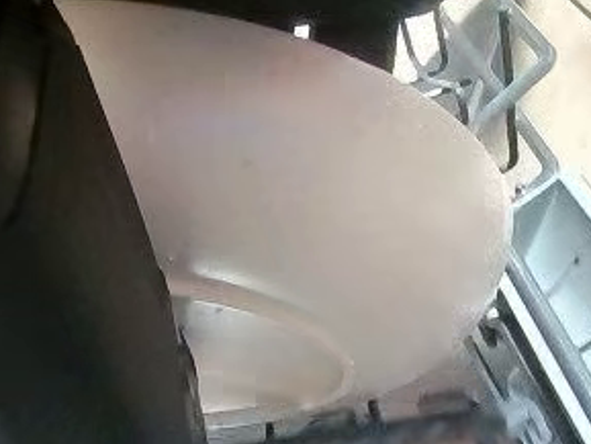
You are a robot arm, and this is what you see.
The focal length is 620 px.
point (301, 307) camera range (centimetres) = 10.0
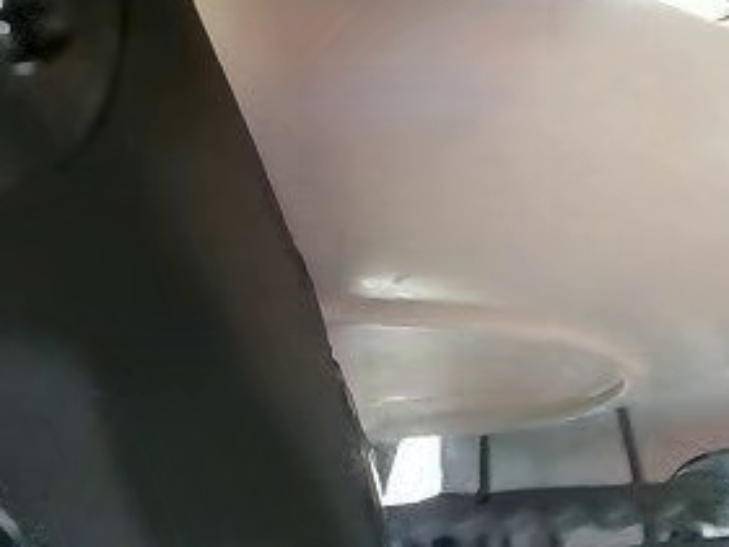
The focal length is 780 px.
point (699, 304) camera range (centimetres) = 11.5
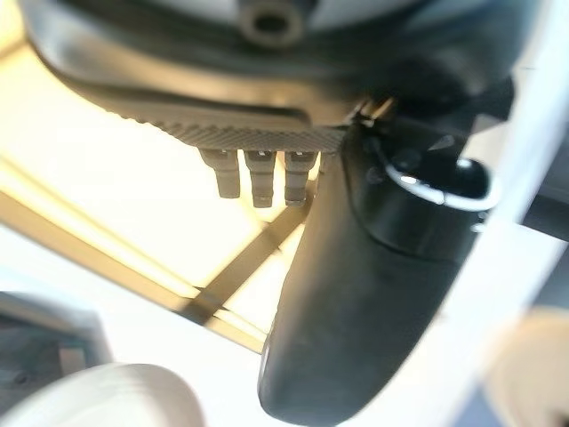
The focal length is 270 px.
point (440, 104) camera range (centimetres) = 5.2
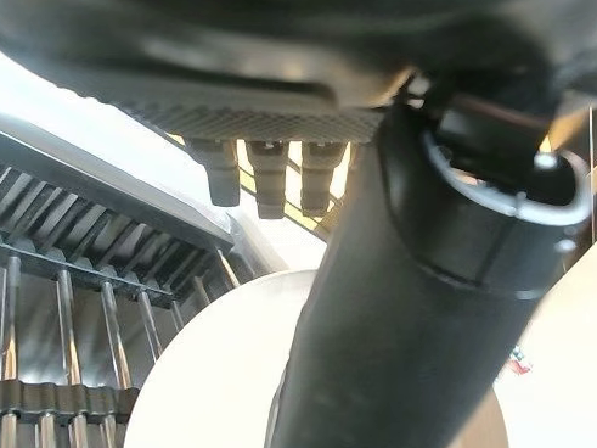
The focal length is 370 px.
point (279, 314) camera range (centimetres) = 25.1
